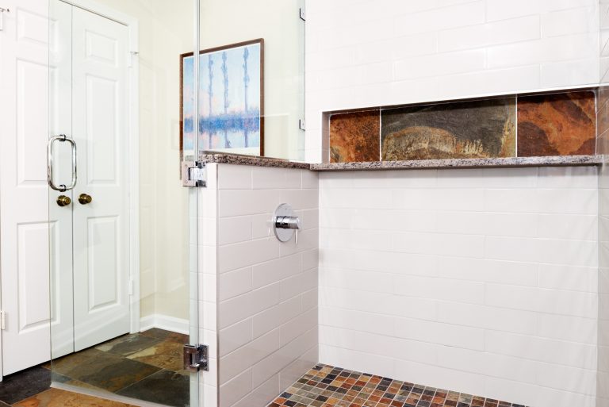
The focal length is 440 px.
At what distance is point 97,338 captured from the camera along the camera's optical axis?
1689 millimetres

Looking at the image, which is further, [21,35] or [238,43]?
[21,35]

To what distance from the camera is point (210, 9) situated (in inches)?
61.3

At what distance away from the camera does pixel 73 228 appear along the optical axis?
5.77 ft

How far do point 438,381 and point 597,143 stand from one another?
1122mm

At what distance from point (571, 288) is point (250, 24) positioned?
1.61m

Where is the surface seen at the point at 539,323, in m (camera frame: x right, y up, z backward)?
(0.91, -0.46, -1.69)

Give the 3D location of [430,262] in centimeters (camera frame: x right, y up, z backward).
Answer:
(54, -25, -187)

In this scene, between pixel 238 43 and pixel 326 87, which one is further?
pixel 326 87

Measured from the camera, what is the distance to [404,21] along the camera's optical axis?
188cm

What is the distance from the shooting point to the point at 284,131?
6.34ft

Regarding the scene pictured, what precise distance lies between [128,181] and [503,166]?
139 centimetres

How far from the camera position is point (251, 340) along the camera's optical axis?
166 centimetres

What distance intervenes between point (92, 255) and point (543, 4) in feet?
6.41

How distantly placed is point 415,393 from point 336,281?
582mm

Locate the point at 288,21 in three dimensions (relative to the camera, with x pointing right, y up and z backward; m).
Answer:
(-0.07, 0.83, -1.99)

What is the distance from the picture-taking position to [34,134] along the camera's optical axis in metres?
2.16

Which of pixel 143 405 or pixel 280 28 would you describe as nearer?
pixel 143 405

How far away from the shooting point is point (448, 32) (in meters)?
1.79

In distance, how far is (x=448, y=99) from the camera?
5.91 feet

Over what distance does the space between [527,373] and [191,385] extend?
4.20ft
